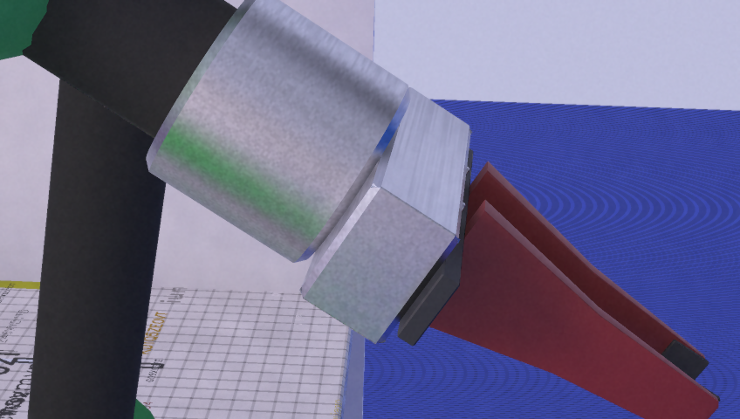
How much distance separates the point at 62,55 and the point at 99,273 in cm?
16.7

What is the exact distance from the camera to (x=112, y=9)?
0.358m

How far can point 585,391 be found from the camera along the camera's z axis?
8.245 feet

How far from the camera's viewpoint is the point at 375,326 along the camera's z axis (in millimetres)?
350

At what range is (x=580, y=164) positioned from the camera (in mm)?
4036

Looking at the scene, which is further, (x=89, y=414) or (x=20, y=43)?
(x=89, y=414)

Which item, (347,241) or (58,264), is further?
(58,264)

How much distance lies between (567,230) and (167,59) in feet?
10.259

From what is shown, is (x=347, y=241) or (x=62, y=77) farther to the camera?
(x=62, y=77)

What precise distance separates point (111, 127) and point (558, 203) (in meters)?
3.230

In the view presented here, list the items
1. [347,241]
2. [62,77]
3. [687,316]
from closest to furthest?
[347,241], [62,77], [687,316]

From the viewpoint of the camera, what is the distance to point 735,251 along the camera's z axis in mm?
3306

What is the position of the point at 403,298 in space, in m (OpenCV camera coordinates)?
(0.010, 0.025, 0.346)

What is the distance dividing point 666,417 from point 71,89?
26.0 centimetres

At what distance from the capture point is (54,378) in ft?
1.766

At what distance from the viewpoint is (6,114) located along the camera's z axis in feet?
3.598

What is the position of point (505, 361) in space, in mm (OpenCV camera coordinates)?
(292, 328, 2632)

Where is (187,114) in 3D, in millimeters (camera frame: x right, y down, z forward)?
(-53, -27, 354)

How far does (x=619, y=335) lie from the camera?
38.0 centimetres

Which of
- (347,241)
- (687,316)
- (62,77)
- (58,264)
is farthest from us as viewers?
(687,316)

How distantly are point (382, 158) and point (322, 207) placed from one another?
0.023m

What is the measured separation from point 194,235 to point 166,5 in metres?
0.777

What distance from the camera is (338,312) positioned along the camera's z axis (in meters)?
0.350
